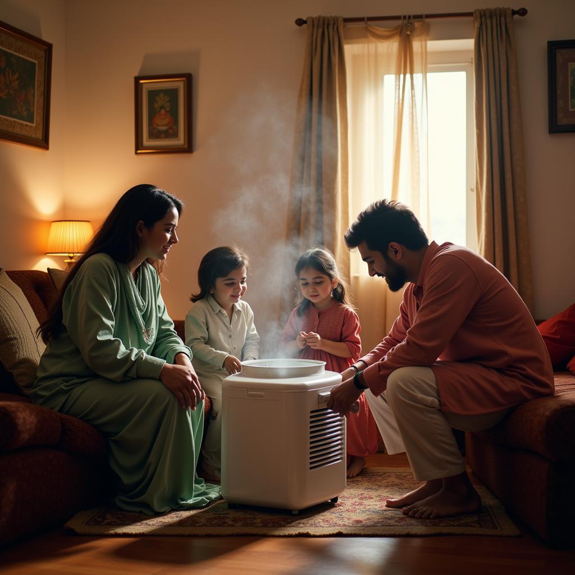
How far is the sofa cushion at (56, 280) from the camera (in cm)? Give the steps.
Edges: (57, 268), (57, 290)
Real size: about 9.2 cm
Size in the image = 290 - 268 = 22 px
Focal length: about 670 px
Distance = focal length * real size / size in the image = 670 * 9.2 / 22 = 280.2 cm
